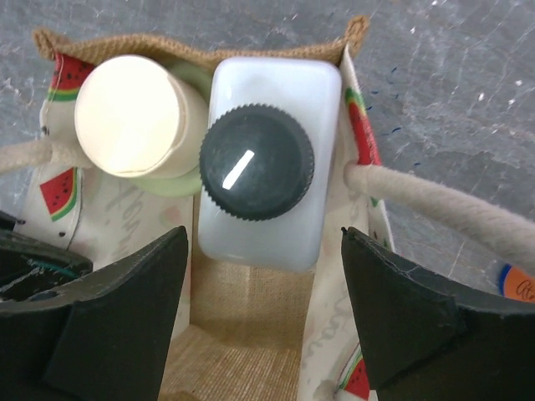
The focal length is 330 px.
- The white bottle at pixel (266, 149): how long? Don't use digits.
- Seventy-three millimetres.
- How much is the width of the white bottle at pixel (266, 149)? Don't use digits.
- Forty-two millimetres.
